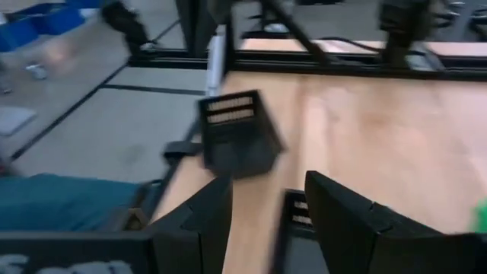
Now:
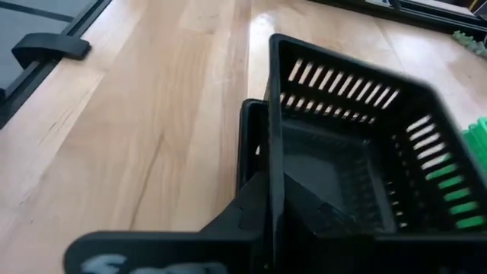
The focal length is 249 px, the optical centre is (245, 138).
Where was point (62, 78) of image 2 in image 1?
[184, 171]
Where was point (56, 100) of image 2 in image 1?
[182, 185]
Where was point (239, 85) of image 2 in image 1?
[295, 166]
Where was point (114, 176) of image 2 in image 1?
hidden
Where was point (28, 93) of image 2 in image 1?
[169, 182]
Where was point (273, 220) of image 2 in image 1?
on the gripper
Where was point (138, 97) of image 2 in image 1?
hidden
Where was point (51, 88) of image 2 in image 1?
[179, 178]
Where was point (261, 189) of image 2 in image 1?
on the gripper
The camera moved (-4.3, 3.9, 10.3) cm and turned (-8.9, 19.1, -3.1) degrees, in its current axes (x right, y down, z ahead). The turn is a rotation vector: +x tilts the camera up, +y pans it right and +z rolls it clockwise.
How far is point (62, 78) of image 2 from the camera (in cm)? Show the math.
In image 1: (184, 171)
Lens distortion: small
With the camera's turn undone = (184, 171) rotated by (8.9, -19.1, 3.1) degrees = (84, 128)
Parallax in y = 128 − 78 = 50 px
Pixels from centre = 128 − 138 = -10 px
Depth = (focal length × move down − pixels from centre × move ahead) ÷ parallax = (249 × 3.9 − (-10) × 10.3) ÷ 50 = (971.1 − (-103)) ÷ 50 = 1074.1 ÷ 50 = 21.5 cm
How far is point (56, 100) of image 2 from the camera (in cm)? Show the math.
In image 1: (182, 185)
Lens distortion: small
With the camera's turn undone = (182, 185) rotated by (8.9, -19.1, 3.1) degrees = (82, 143)
Parallax in y = 143 − 100 = 43 px
Pixels from centre = 143 − 138 = 5 px
Depth = (focal length × move down − pixels from centre × move ahead) ÷ parallax = (249 × 3.9 − 5 × 10.3) ÷ 43 = (971.1 − 51.5) ÷ 43 = 919.6 ÷ 43 = 21.4 cm
